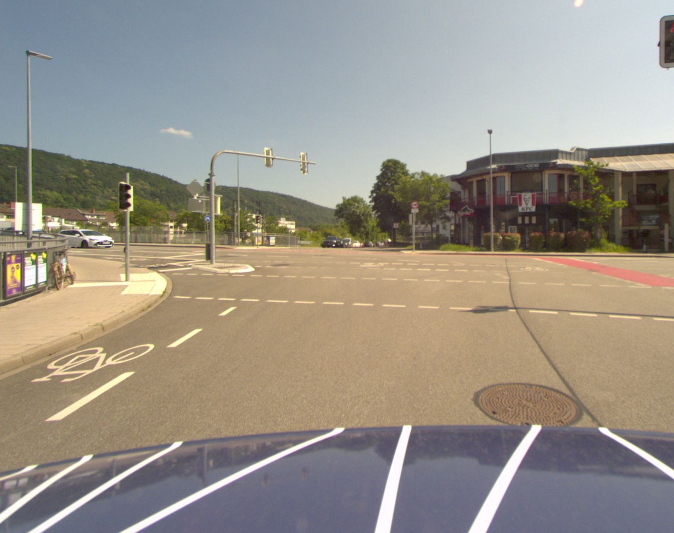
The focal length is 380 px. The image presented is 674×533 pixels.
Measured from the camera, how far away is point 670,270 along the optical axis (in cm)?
1246

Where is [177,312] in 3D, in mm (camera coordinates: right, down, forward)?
(-3267, 953, 9087)

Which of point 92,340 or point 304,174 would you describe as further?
point 304,174

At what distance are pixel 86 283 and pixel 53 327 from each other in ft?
23.7

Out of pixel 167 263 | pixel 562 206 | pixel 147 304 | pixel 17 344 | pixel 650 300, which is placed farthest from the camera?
pixel 562 206

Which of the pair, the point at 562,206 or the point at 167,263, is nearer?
the point at 167,263

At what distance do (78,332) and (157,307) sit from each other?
103 inches

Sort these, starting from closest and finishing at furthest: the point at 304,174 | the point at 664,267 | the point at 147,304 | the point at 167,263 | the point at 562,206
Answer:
1. the point at 147,304
2. the point at 664,267
3. the point at 167,263
4. the point at 304,174
5. the point at 562,206

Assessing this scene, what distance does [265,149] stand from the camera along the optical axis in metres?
21.3

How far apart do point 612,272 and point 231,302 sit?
42.1ft

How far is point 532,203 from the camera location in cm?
2946

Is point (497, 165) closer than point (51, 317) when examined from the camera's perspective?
No

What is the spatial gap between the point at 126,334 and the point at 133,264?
15.0 meters

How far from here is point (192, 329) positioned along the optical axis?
751 cm

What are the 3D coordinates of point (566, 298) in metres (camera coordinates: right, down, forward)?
(5.43, 0.78, 8.27)

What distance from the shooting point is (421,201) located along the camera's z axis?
1400 inches

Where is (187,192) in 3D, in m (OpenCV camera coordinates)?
(-6.01, -3.16, 17.26)

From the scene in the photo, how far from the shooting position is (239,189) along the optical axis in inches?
1553

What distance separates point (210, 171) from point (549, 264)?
15671mm

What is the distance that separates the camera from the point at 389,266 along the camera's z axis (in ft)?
55.8

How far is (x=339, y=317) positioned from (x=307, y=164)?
17647 millimetres

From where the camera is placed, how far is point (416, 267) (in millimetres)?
16166

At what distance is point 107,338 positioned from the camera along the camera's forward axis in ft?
24.0
